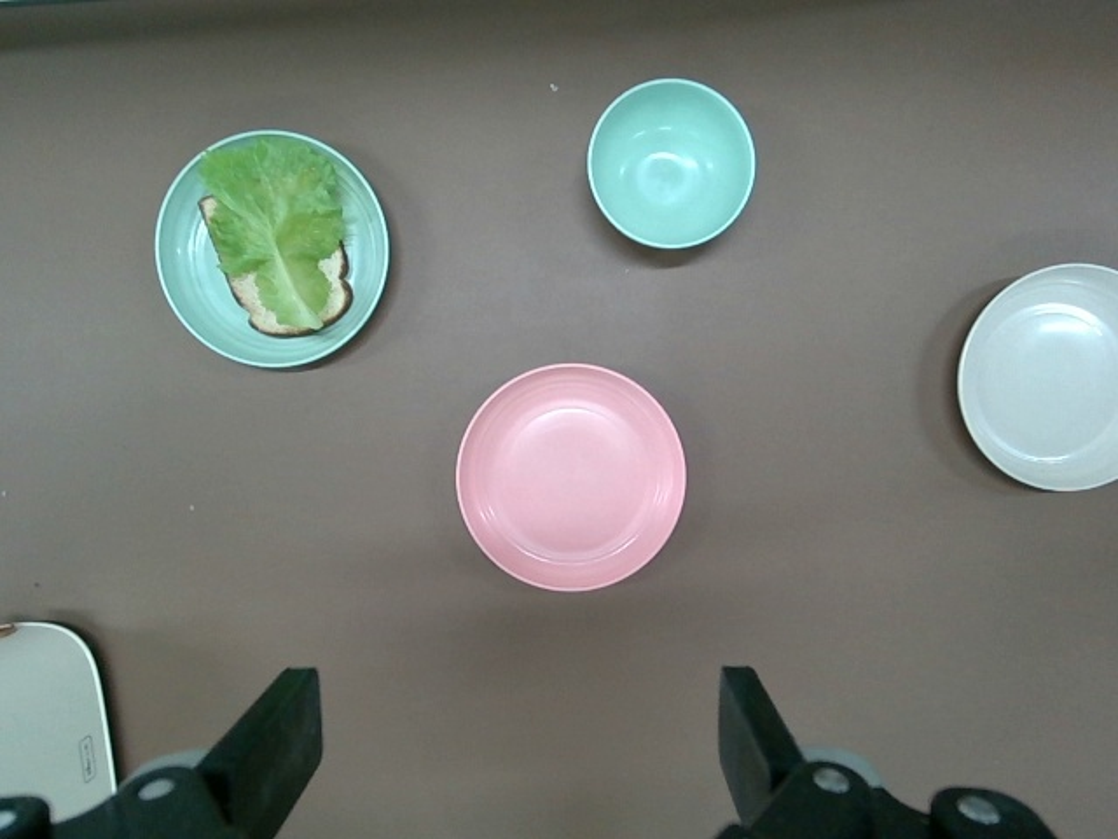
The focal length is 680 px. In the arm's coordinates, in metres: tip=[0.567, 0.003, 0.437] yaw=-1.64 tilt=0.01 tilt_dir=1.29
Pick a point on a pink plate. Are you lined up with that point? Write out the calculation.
Pink plate: pixel (572, 471)
Going straight down, the gripper lands at: (557, 455)
Offset right in the image ~ 0.012 m
Offset up in the image ~ -0.014 m
Image right, in the arm's axes = (cos(yaw), sin(yaw)) = (cos(-1.64), sin(-1.64)) = (-0.069, -0.998)
Image up, in the arm's axes = (-sin(yaw), cos(yaw)) = (0.998, -0.069)
Move = offset right * image right + offset up * image up = 0.012 * (-0.069, -0.998) + (-0.014) * (0.998, -0.069) = (-0.015, -0.011) m
New position = tip + move = (0.567, 0.003) + (-0.015, -0.011) = (0.552, -0.008) m
Length of the move = sqrt((-0.015)**2 + (-0.011)**2) = 0.019 m
Lined up (within 0.02 m)? 0.019 < 0.02, so yes
